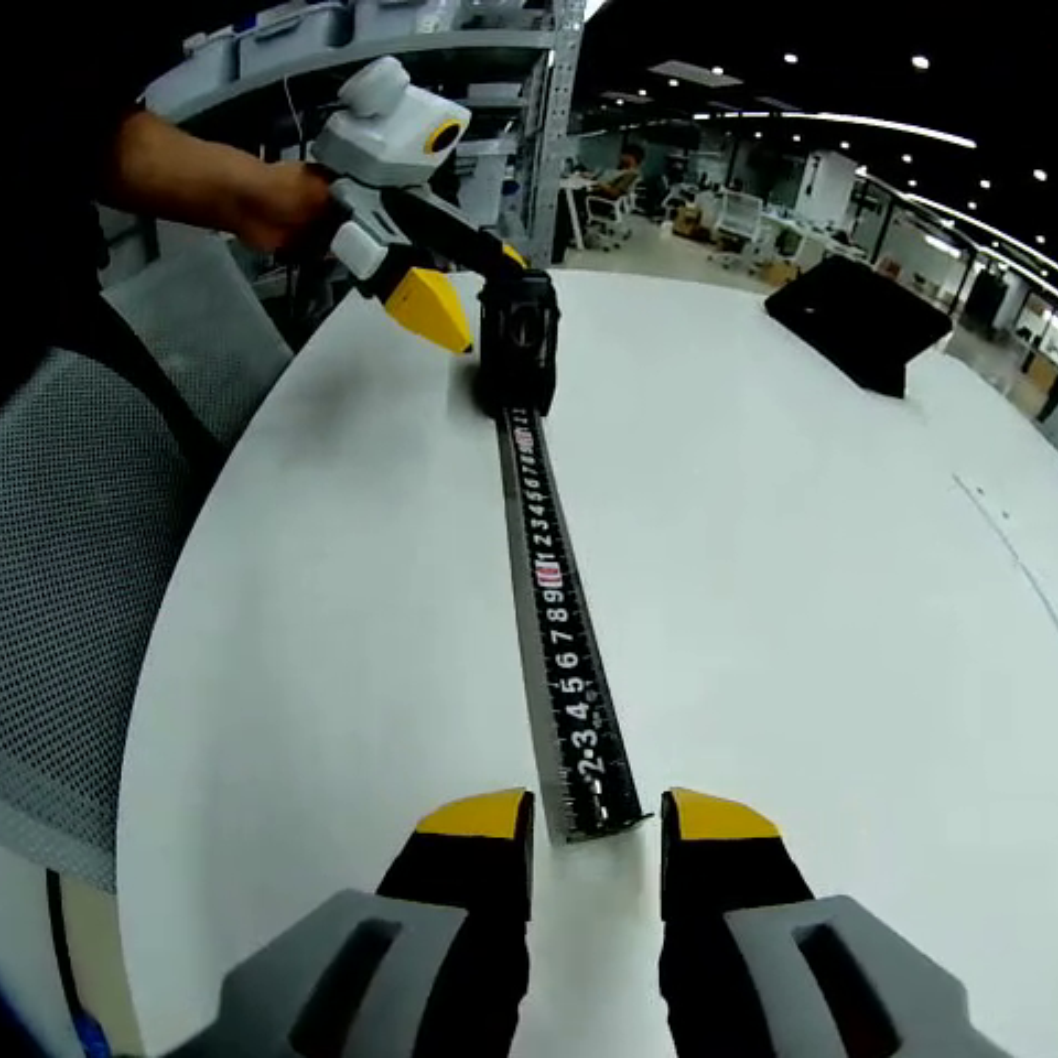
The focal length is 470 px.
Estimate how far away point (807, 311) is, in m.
0.49
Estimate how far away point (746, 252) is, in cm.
366.7
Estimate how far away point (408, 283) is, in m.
0.16
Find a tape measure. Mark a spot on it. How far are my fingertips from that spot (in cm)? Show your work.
Where the fingertips would meet: at (613, 772), depth ~ 12.5 cm
Tape measure: at (565, 682), depth ~ 16.4 cm
Ahead = object depth - fingertip depth = 16.4 - 12.5 = 3.9 cm
Right of the fingertips ~ -1.6 cm
Down from the fingertips ~ -1.8 cm
Straight-line distance = sqrt(ahead**2 + right**2 + down**2) = sqrt(3.9**2 + (-1.6)**2 + (-1.8)**2) = 4.6 cm
